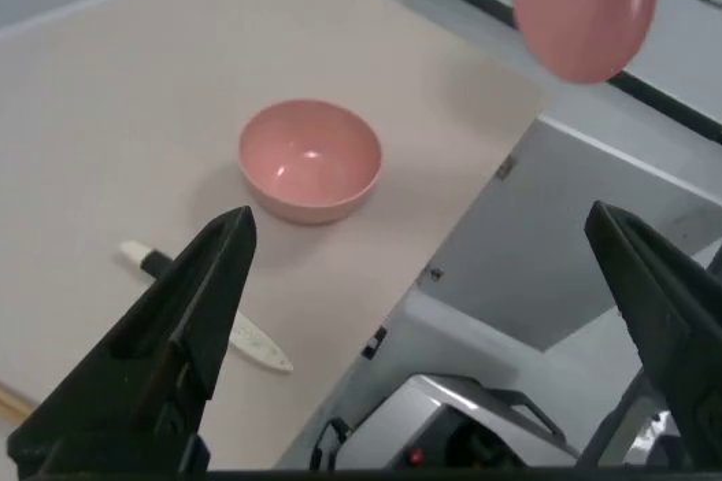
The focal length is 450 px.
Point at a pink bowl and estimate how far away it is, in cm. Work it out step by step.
Pixel: (310, 161)
Edges: (239, 162), (381, 162)
Apparent size = 381 - 239 = 142 px
Real size ≈ 14.1 cm
Depth = focal length · real size / apparent size = 450 · 14.1 / 142 = 44.7 cm
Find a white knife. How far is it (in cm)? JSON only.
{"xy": [262, 348], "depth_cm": 37.0}
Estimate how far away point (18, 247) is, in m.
0.367
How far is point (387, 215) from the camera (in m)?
0.476
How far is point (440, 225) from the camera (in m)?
0.487
